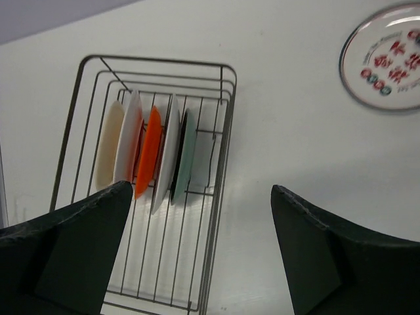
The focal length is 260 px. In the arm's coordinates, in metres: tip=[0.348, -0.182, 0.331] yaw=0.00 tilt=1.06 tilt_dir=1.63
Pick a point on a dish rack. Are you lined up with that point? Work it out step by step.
Dish rack: pixel (216, 164)
Going straight down, the gripper lands at: (225, 199)
Gap right in the image ≈ -0.016 m
Gap up in the image ≈ 0.062 m
Image right, in the arm's axes = (cos(yaw), sin(yaw)) = (cos(0.00), sin(0.00)) = (1.000, 0.000)
Image up, in the arm's axes = (-sin(yaw), cos(yaw)) = (0.000, 1.000)
Move = gap right * image right + gap up * image up = -0.016 * (1.000, 0.000) + 0.062 * (0.000, 1.000) = (-0.016, 0.062) m
Goal = tip + move = (0.348, -0.182) + (-0.016, 0.062) = (0.332, -0.120) m
Length of the move = sqrt((-0.016)^2 + 0.062^2) = 0.064 m
Lined up (within 0.02 m)? 0.064 >= 0.02, so no
